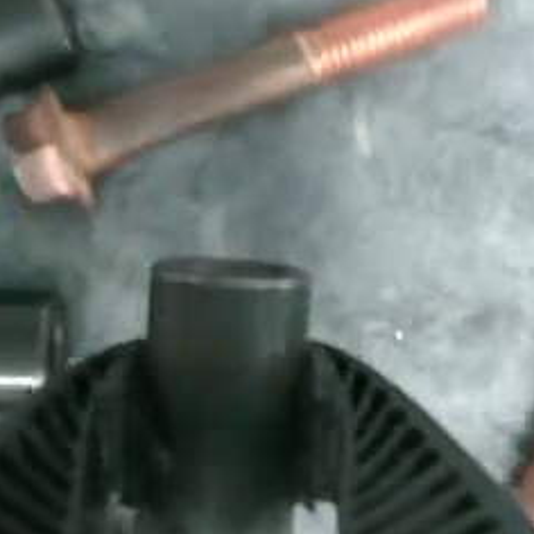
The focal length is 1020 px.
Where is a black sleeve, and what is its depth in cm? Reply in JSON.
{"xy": [222, 315], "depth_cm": 11.4}
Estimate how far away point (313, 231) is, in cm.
15.1
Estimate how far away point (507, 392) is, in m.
0.149
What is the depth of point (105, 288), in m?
0.151
